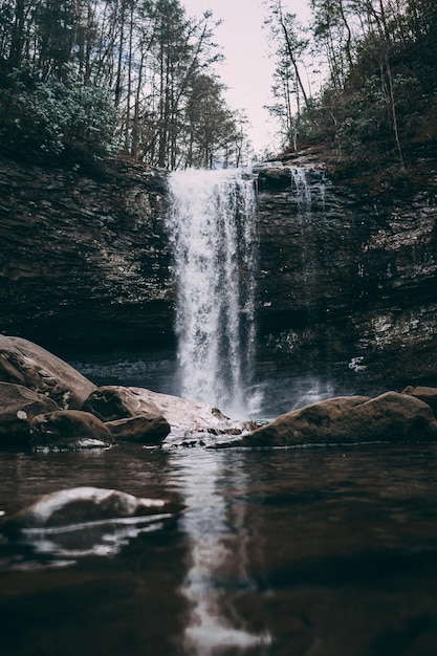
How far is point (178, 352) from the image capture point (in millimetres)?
17703

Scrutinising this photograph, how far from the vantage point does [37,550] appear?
2.14 m

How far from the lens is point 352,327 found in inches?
659

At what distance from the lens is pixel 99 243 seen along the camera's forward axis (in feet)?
52.3

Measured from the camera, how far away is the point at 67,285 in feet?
52.1

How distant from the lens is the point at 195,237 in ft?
56.7

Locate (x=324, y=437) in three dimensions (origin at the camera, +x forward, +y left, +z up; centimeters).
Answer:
(671, -159, -164)

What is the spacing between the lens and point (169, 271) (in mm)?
16891

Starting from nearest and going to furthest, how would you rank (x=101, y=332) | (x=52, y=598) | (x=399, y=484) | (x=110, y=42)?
(x=52, y=598) < (x=399, y=484) < (x=101, y=332) < (x=110, y=42)

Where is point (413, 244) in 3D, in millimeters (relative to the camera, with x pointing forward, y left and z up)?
(15859, -6907, 2952)

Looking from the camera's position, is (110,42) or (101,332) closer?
(101,332)

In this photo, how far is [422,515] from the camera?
2.68 metres

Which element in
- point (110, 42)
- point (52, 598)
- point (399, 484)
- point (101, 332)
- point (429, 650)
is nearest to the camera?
point (429, 650)

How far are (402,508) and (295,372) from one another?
579 inches

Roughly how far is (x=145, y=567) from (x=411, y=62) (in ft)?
73.4

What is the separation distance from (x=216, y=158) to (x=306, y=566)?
29.7 metres

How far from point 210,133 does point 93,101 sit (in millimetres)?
11506

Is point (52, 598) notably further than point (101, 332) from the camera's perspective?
No

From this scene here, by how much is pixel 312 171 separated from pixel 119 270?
8175 millimetres

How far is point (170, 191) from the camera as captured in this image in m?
17.0

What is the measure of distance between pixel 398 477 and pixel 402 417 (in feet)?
9.97

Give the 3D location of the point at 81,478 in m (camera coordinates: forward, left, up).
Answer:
(4.32, 1.33, -1.45)

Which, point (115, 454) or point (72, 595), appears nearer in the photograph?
point (72, 595)
